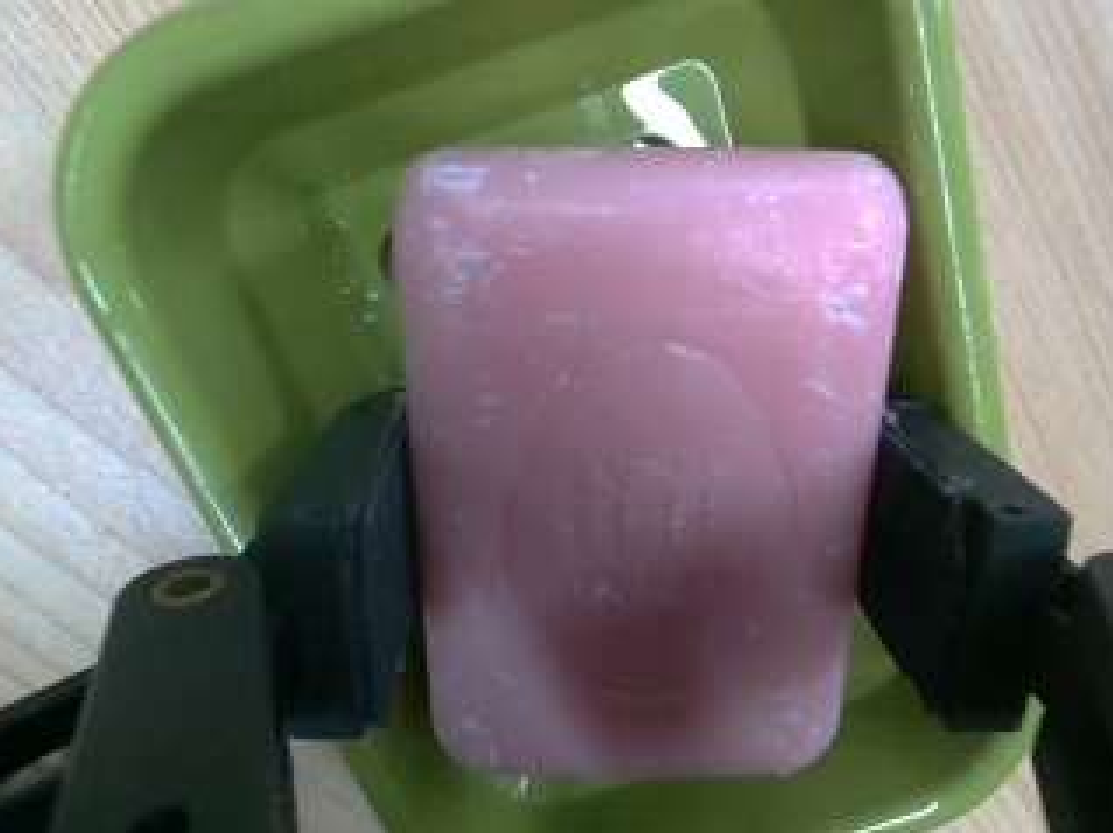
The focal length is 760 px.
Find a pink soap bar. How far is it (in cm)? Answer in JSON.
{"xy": [645, 288], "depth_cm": 7.0}
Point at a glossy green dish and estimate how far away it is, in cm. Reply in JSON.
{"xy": [257, 117], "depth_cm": 8.4}
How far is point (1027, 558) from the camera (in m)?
0.067
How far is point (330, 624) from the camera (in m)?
0.068
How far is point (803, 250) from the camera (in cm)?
6.9
